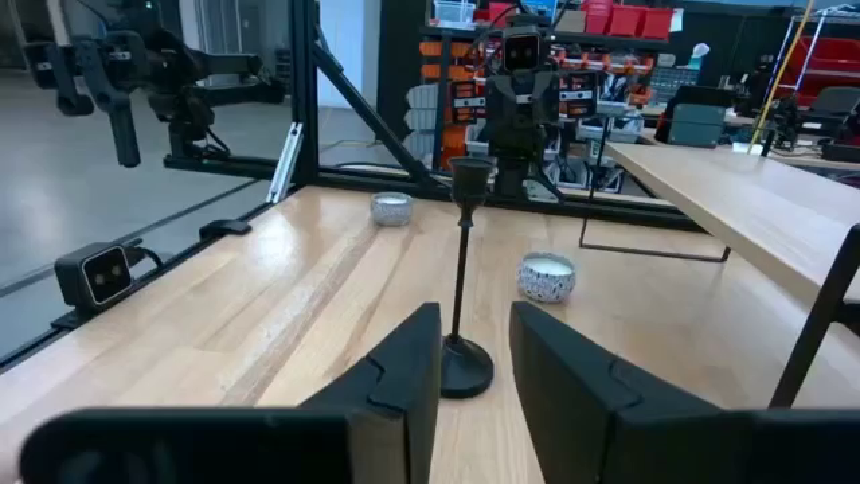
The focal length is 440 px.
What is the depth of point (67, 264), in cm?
36.1
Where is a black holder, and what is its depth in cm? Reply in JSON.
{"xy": [466, 362], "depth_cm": 34.5}
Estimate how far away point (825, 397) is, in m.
0.353
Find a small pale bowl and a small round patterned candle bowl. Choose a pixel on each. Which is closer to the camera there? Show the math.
Small pale bowl: at (390, 202), depth ≈ 62.0 cm
Small round patterned candle bowl: at (544, 270), depth ≈ 45.1 cm
Compare the depths: 45.1 < 62.0
Answer: small round patterned candle bowl
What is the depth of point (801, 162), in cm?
200.0
